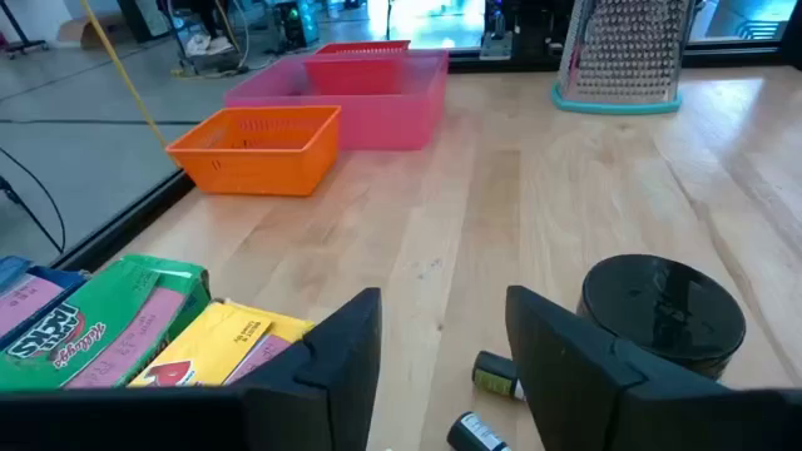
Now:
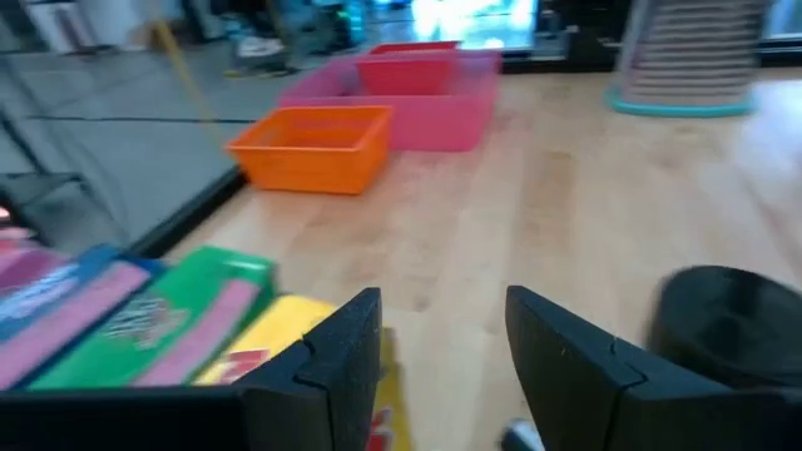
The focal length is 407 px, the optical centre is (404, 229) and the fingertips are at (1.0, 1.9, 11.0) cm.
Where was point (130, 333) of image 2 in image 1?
[42, 352]
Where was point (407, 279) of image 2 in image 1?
[358, 279]
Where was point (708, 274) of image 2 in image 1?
[629, 262]
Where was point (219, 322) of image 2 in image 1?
[141, 335]
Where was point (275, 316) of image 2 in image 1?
[201, 325]
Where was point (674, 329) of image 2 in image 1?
[598, 315]
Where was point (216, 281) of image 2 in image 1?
[139, 291]
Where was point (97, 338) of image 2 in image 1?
[5, 359]
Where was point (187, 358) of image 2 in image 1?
[104, 376]
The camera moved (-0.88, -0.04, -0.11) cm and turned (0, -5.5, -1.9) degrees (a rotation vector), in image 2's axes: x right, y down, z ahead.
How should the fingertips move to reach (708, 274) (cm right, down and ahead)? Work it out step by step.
In image 1: (629, 262)
Lens distortion: small, but the point shifts too little to triangulate reliably
Depth ≈ 13.9 cm
Right of the camera = (x - centre x) * depth / focal length = (708 - 404) * 13.9 / 407 = 10.4 cm
Down from the camera = (y - centre y) * depth / focal length = (274 - 229) * 13.9 / 407 = 1.5 cm
Offset = (right, down, depth) - fingertips = (10.4, 1.5, 13.9) - (1.0, 1.9, 11.0) = (9.4, -0.4, 2.9) cm
Would closing now pinch that exact spot? no
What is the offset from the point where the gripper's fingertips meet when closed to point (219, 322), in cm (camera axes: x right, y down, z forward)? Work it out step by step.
In image 1: (141, 335)
Lens distortion: small, but the point shifts too little to triangulate reliably
Depth ≈ 12.8 cm
Right of the camera = (x - centre x) * depth / focal length = (219 - 404) * 12.8 / 407 = -5.8 cm
Down from the camera = (y - centre y) * depth / focal length = (322 - 229) * 12.8 / 407 = 2.9 cm
Offset = (right, down, depth) - fingertips = (-5.8, 2.9, 12.8) - (1.0, 1.9, 11.0) = (-6.8, 1.0, 1.8) cm
Would closing now pinch that exact spot? no
